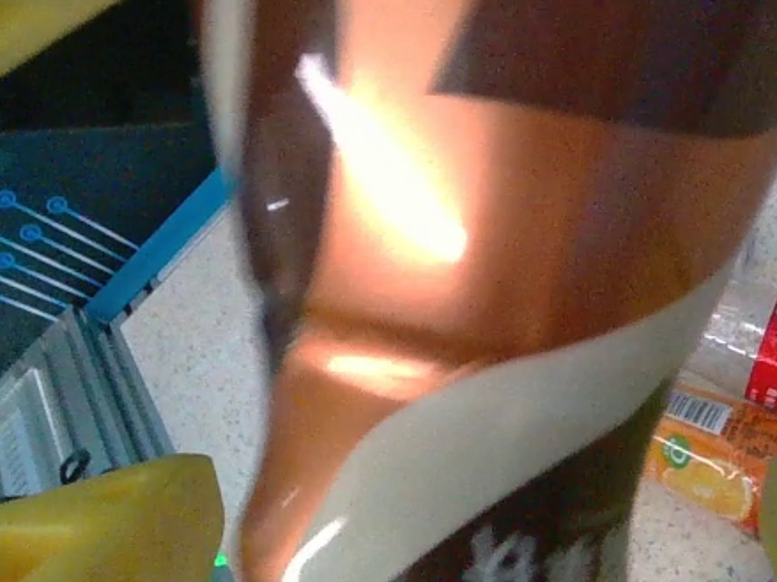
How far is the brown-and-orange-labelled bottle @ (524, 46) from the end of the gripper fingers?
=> 0.064 metres
